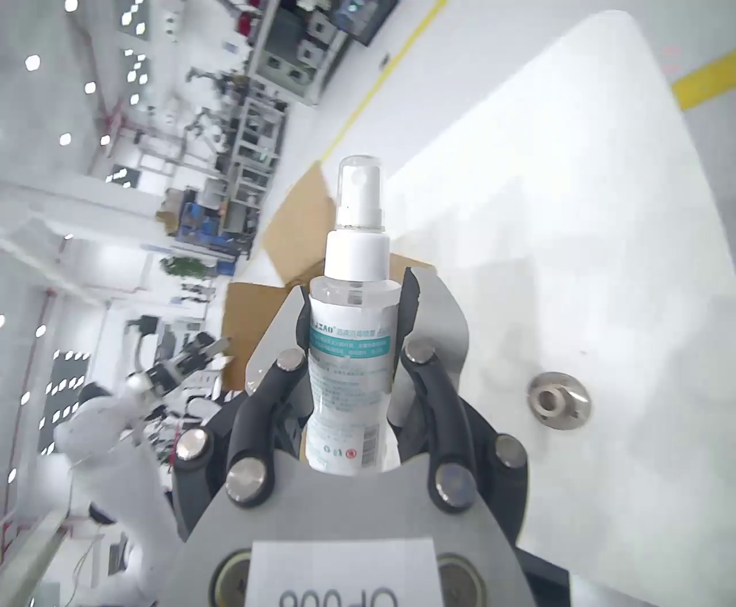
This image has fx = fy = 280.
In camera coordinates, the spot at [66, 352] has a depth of 6.04 m.
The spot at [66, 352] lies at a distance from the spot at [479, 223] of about 9.07 m.
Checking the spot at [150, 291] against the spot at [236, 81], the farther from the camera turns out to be the spot at [150, 291].
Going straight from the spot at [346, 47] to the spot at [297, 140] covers 1.35 m.
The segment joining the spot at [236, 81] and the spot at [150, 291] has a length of 5.24 m.
